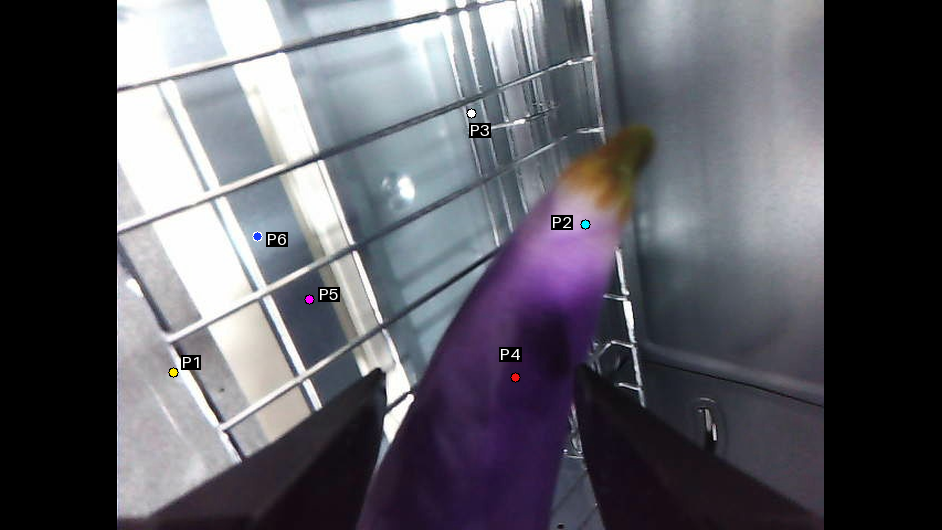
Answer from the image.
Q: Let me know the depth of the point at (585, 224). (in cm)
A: roughly 12.9 cm
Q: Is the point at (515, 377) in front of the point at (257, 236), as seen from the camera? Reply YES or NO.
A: YES
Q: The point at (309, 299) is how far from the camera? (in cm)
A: roughly 19.6 cm
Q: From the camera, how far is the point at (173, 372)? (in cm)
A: roughly 16.8 cm
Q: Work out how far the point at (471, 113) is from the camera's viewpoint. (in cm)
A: roughly 23.8 cm
